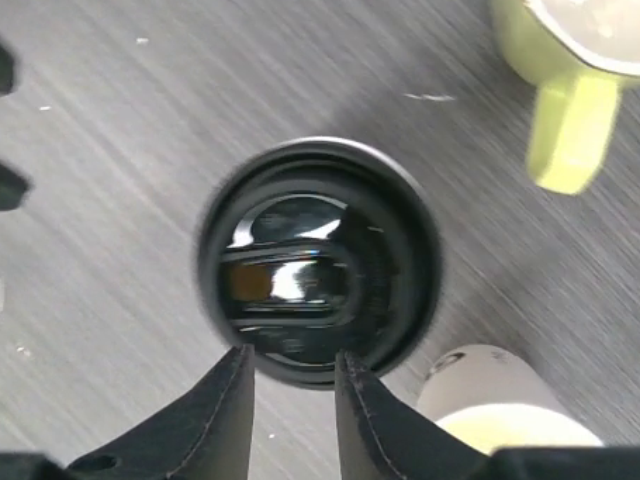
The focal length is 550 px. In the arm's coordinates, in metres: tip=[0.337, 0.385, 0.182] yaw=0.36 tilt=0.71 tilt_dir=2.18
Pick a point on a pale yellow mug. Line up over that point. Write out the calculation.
Pale yellow mug: at (602, 26)
Going straight down, the gripper lands at: (316, 332)
Error right in the image ≈ 0.109 m
Error up in the image ≈ 0.121 m
Image right, in the arm's axes = (cos(yaw), sin(yaw)) = (cos(0.36), sin(0.36)) = (0.936, 0.352)
Image up, in the arm's axes = (-sin(yaw), cos(yaw)) = (-0.352, 0.936)
Move = error right × image right + error up × image up = 0.109 × (0.936, 0.352) + 0.121 × (-0.352, 0.936) = (0.059, 0.152) m
New position = tip + move = (0.337, 0.385) + (0.059, 0.152) = (0.396, 0.537) m
Distance to move = √(0.059² + 0.152²) = 0.163 m
Already lined up (within 0.02 m)? 0.163 ≥ 0.02, so no
